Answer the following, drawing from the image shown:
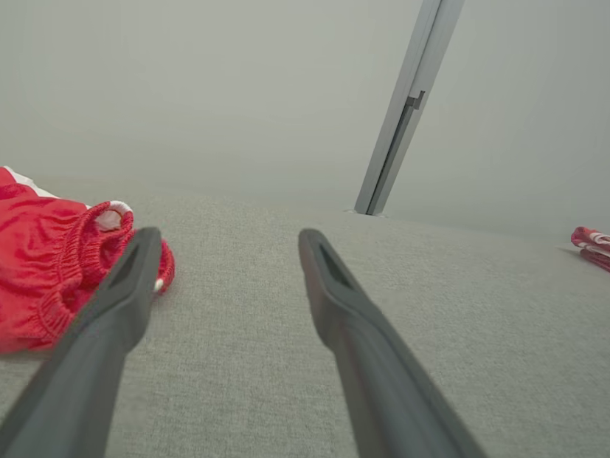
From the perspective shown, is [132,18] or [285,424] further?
[132,18]

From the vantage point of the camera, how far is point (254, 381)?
0.226m

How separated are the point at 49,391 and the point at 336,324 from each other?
0.180 feet

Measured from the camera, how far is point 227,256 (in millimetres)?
328

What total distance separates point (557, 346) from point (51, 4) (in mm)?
841

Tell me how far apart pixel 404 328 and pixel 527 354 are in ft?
0.320

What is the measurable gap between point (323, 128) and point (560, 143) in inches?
18.73

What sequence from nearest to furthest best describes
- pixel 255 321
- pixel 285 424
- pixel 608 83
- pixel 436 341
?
1. pixel 285 424
2. pixel 255 321
3. pixel 436 341
4. pixel 608 83

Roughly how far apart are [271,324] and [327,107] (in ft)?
1.760

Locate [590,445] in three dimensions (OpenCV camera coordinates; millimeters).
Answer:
(180, 137, 256)

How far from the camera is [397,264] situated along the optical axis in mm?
391

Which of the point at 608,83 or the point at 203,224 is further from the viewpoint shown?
the point at 608,83

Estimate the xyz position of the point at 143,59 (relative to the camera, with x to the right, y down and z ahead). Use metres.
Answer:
(-0.294, -0.313, 0.616)

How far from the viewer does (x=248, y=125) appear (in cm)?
70.2

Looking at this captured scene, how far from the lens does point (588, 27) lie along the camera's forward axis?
0.691 m

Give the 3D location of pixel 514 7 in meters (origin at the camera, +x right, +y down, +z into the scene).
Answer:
(0.359, -0.381, 0.661)

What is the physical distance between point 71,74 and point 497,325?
757 mm

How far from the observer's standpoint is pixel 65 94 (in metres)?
0.625

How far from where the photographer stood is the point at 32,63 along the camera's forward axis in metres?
0.587

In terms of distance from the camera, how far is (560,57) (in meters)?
0.711

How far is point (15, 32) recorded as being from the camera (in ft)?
1.829

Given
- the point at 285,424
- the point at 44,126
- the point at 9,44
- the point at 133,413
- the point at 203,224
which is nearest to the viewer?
the point at 133,413

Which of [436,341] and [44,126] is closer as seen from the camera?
[436,341]
